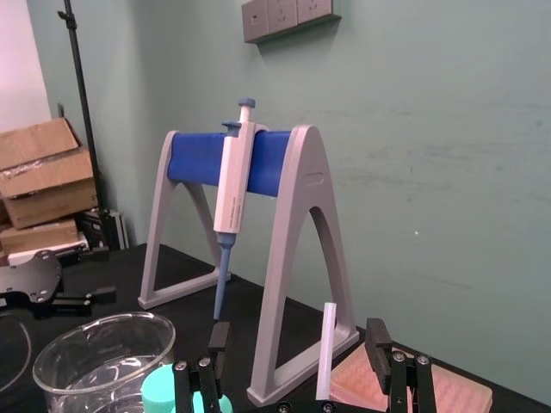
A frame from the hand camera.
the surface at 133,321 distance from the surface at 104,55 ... 1.53 metres.
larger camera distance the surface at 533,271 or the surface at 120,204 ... The surface at 120,204.
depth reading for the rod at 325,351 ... 0.19 metres.
